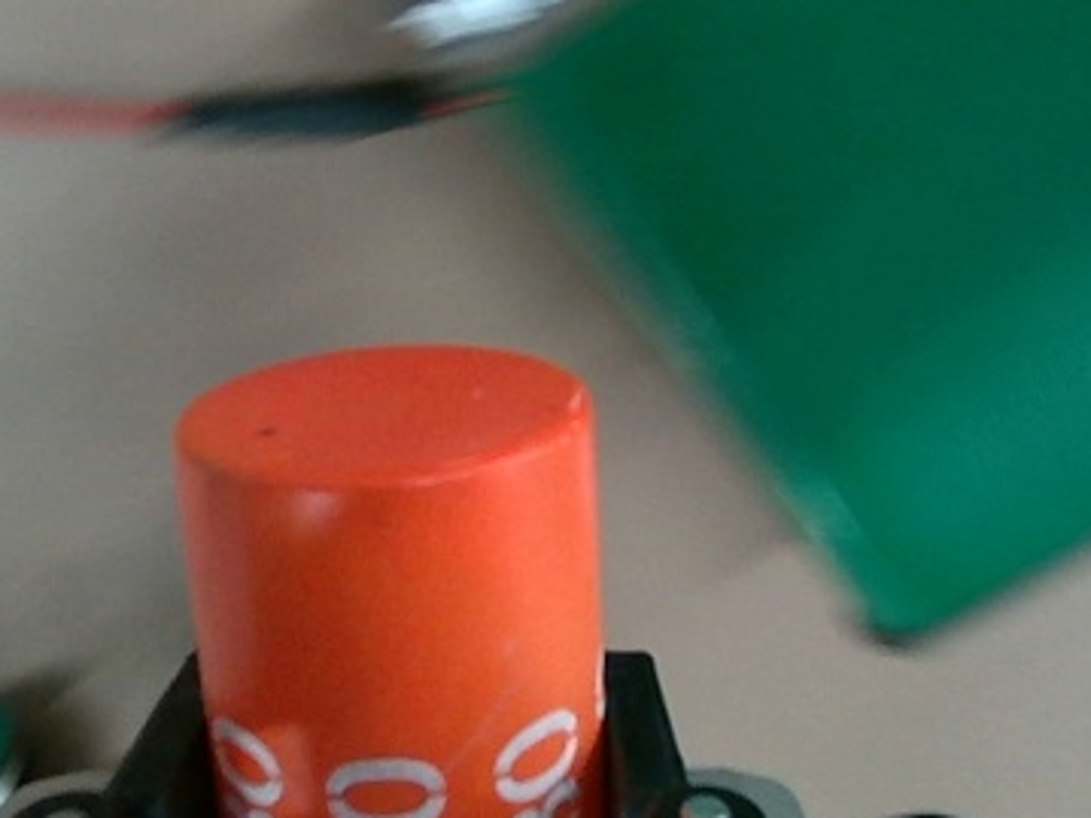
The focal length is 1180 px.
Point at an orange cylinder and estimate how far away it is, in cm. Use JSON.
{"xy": [387, 503], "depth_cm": 11.0}
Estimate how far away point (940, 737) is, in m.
0.35
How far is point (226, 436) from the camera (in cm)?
12.4
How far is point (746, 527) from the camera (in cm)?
31.5
